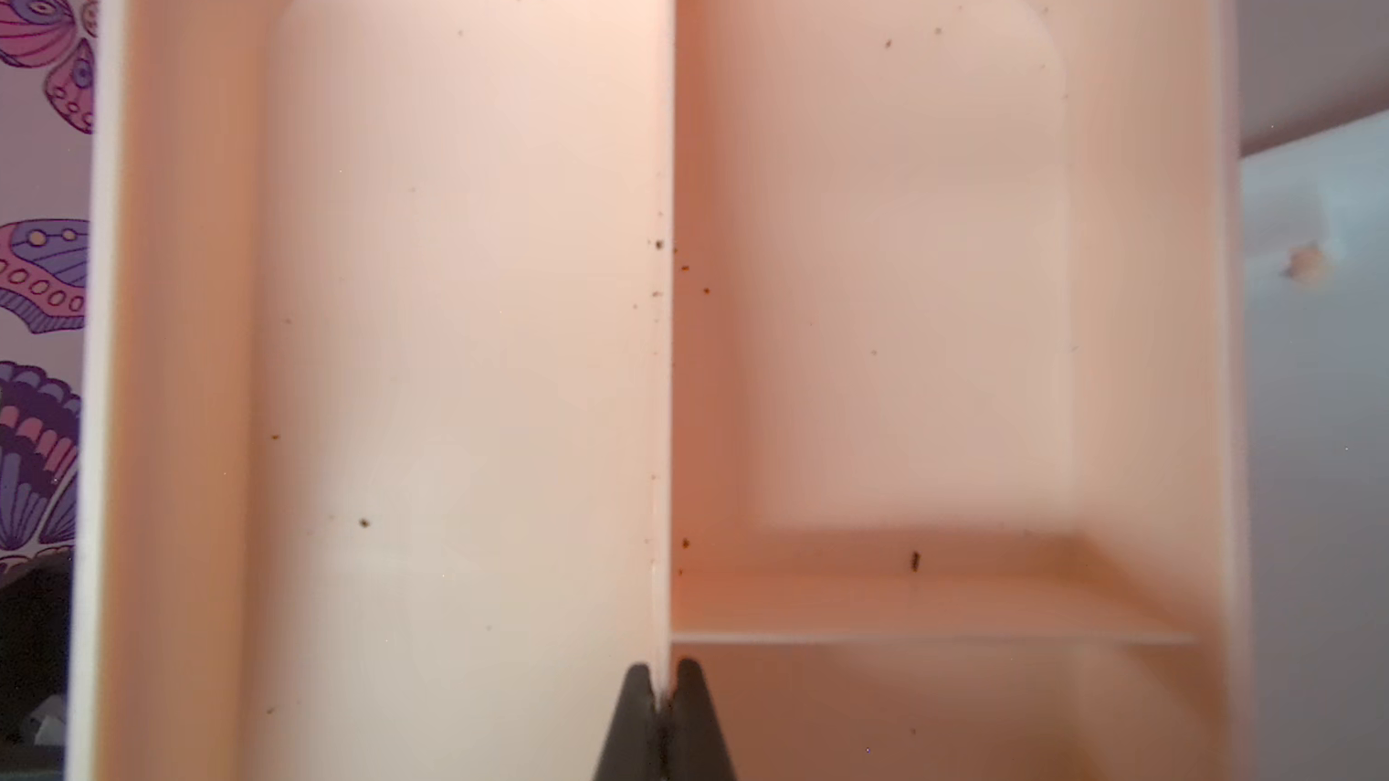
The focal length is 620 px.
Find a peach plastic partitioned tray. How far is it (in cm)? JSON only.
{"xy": [666, 252], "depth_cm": 10.2}
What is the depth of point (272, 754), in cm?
10.3
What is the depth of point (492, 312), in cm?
10.3
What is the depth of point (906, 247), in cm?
10.6
